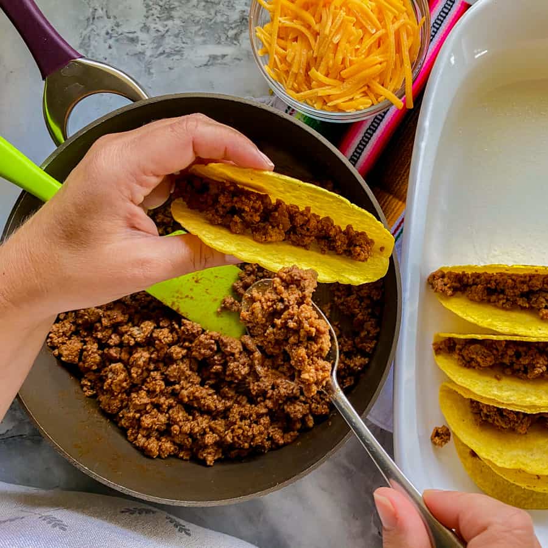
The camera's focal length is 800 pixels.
<question>Report the point-to-point distance between pixel <86, 20> and the yellow taco shell near <285, 249>. Tell me briefly.</question>
<answer>Estimated: 27.6 cm.</answer>
<question>For pixel <535, 89> and the yellow taco shell near <285, 249>, how much farther from the camera is the first? Tell me briefly.</question>
<answer>Close to 12.3 cm.</answer>
<question>Pixel <143, 377> is how far from the camera? Tell me briefly.</question>
<answer>It's 54.6 cm away.</answer>
<question>Less than 30 cm between the lens and pixel <86, 20>?</question>
<answer>No.</answer>
<question>From this vantage point, how far off is pixel <284, 414>? Tell me briefly.</question>
<answer>About 55.4 cm from the camera.</answer>
<question>How far from pixel <535, 89> is pixel <284, 414>? Tell me briefly.</question>
<answer>The distance is about 31.5 cm.</answer>
